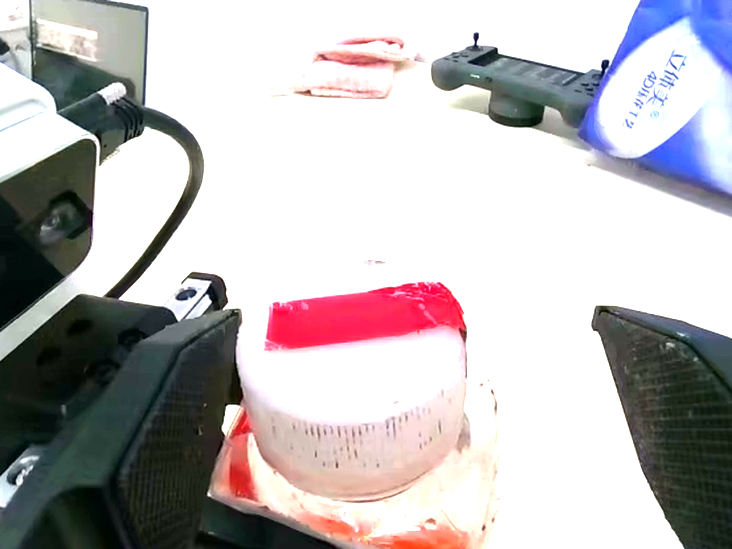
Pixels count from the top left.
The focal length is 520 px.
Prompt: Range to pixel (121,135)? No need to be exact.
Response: From the lens, pixel (121,135) is about 133 millimeters away.

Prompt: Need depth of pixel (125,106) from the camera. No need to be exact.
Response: Pixel (125,106) is at a depth of 132 millimeters.

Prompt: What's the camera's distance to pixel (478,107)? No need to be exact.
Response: In camera coordinates, pixel (478,107) has a depth of 646 millimeters.

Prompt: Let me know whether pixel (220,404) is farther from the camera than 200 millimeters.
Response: no

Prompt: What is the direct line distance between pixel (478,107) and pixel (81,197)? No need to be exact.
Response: The vector from pixel (478,107) to pixel (81,197) has a length of 600 millimeters.

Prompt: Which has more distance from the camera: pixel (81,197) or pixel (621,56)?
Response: Of pixel (621,56) and pixel (81,197), the one farther from the camera is pixel (621,56).

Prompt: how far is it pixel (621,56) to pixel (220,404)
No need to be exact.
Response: Measured in 3D, the distance from pixel (621,56) to pixel (220,404) is 510 millimeters.

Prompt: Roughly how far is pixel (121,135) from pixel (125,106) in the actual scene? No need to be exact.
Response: As the crow flies, pixel (121,135) to pixel (125,106) is 7 millimeters.

